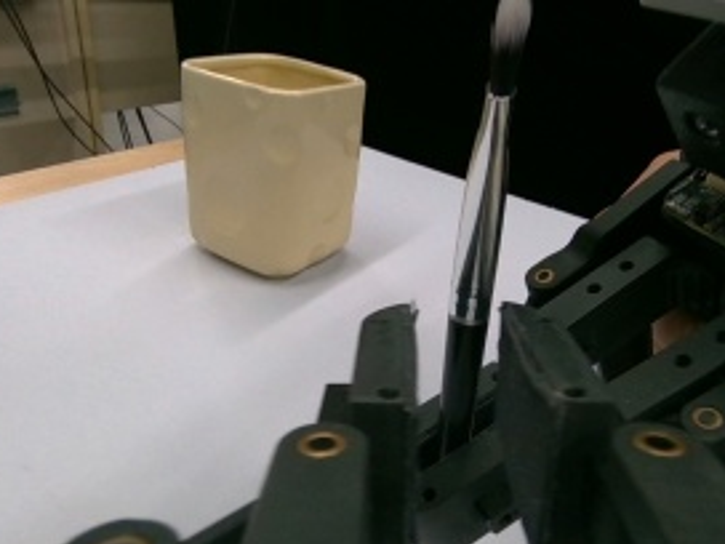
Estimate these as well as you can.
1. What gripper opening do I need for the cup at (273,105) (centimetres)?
approximately 9.5 cm
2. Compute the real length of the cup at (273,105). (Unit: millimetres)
approximately 139 mm
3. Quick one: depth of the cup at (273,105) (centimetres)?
approximately 28.2 cm
